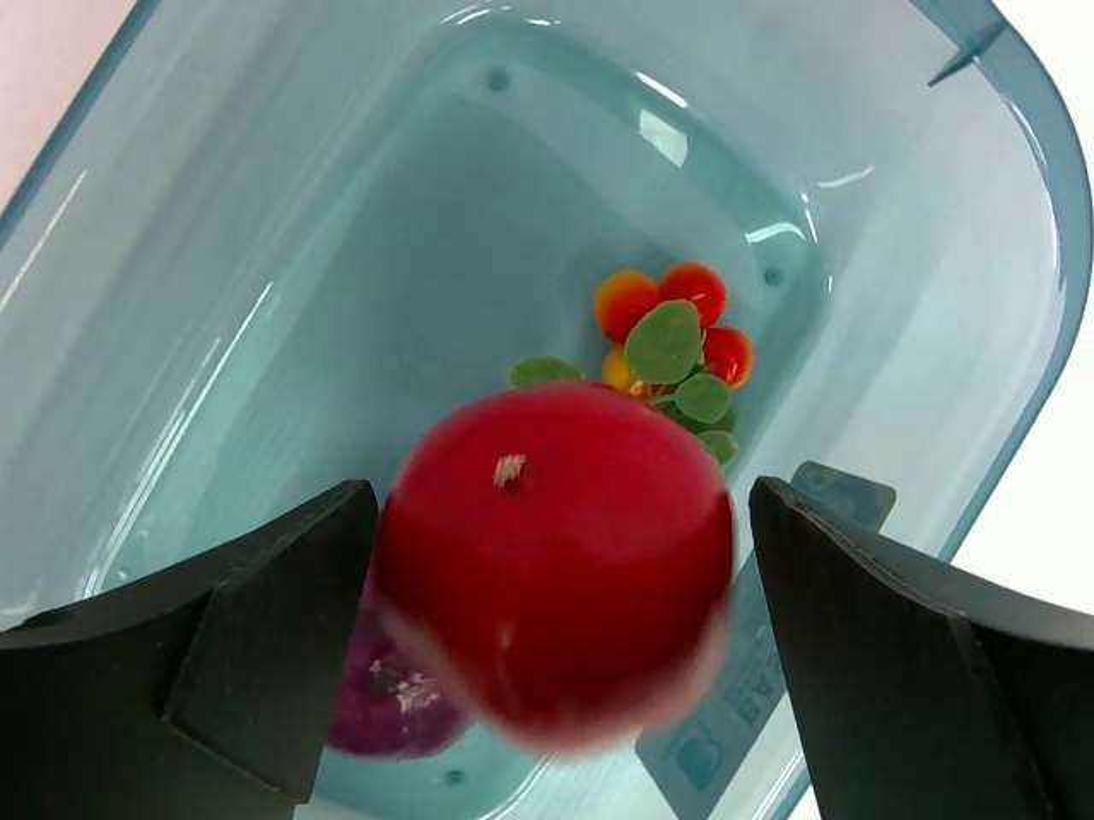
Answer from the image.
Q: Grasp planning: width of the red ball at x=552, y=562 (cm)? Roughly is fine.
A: 7 centimeters
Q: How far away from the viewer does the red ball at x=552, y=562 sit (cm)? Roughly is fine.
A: About 12 centimeters from the camera.
